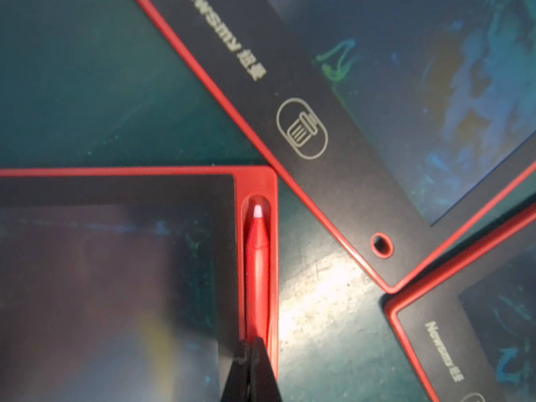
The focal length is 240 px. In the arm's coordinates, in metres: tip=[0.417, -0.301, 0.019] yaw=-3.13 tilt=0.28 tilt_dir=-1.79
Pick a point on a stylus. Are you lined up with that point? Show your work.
Stylus: at (258, 240)
Spot straight below the gripper: (250, 338)
Gap right in the picture ≈ 0.003 m
Gap up in the picture ≈ 0.040 m
Picture right, in the arm's axes = (cos(yaw), sin(yaw)) = (cos(-3.13), sin(-3.13)) = (-1.000, -0.012)
Picture up, in the arm's axes = (-sin(yaw), cos(yaw)) = (0.012, -1.000)
Move = gap right × picture right + gap up × picture up = 0.003 × (-1.000, -0.012) + 0.040 × (0.012, -1.000) = (-0.003, -0.040) m
New position = tip + move = (0.417, -0.301) + (-0.003, -0.040) = (0.414, -0.341) m
Distance to move = √((-0.003)² + (-0.040)²) = 0.040 m
Lined up (within 0.02 m)? 0.040 ≥ 0.02, so no
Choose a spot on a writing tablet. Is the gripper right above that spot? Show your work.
Writing tablet: at (492, 322)
Spot straight below the gripper: (250, 338)
Gap right in the picture ≈ 0.108 m
Gap up in the picture ≈ 0.001 m
Picture right, in the arm's axes = (cos(yaw), sin(yaw)) = (cos(-3.13), sin(-3.13)) = (-1.000, -0.012)
Picture up, in the arm's axes = (-sin(yaw), cos(yaw)) = (0.012, -1.000)
Move = gap right × picture right + gap up × picture up = 0.108 × (-1.000, -0.012) + 0.001 × (0.012, -1.000) = (-0.108, -0.002) m
New position = tip + move = (0.417, -0.301) + (-0.108, -0.002) = (0.309, -0.303) m
Distance to move = √((-0.108)² + (-0.002)²) = 0.108 m
Lined up (within 0.02 m)? 0.108 ≥ 0.02, so no
